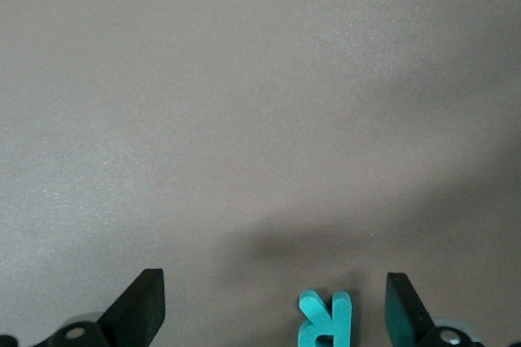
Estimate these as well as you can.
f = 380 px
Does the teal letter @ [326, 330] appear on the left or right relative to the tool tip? It's right for the teal letter @ [326, 330].
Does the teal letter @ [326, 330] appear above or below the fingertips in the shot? In the shot, the teal letter @ [326, 330] is below the fingertips.
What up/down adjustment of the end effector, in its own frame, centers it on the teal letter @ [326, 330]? Move the gripper 2.7 centimetres down.
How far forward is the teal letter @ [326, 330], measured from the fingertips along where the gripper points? Something like 1.6 centimetres.
